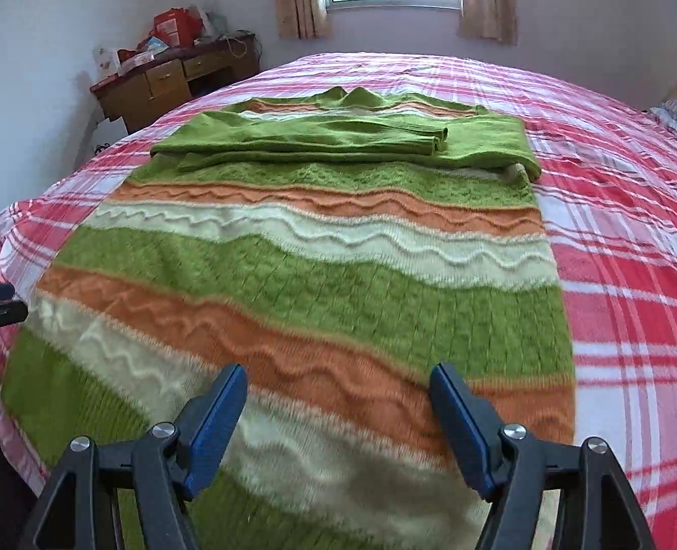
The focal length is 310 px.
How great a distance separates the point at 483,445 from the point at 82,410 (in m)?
0.19

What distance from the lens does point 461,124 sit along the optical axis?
0.29 meters

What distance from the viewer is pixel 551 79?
799 millimetres

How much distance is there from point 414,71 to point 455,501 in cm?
80.3

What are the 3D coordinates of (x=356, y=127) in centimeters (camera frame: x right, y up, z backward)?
(1.7, 14.6, -28.3)

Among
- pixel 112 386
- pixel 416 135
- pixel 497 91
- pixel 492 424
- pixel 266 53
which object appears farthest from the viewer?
pixel 266 53

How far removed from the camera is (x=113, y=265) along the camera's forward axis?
18.5cm

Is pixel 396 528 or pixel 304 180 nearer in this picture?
pixel 396 528

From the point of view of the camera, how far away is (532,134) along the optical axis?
30.8 cm

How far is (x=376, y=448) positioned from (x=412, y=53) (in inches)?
86.06

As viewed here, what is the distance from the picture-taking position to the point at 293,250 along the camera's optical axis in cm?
17.0

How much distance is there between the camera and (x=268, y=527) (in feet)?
0.27

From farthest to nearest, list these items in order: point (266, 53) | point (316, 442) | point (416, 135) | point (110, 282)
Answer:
point (266, 53) > point (416, 135) > point (110, 282) > point (316, 442)

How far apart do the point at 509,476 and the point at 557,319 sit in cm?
9.7

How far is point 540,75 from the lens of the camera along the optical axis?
33.28 inches

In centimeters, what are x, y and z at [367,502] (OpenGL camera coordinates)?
(1.0, -7.9, -8.6)

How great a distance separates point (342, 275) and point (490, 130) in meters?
0.25

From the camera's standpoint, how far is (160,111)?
131.2cm

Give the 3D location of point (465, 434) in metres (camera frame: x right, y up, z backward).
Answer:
(0.036, -0.045, -0.075)

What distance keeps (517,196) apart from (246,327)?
0.658 ft

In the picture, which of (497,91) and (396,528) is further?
(497,91)

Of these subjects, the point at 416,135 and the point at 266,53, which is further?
the point at 266,53

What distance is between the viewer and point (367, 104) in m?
0.37
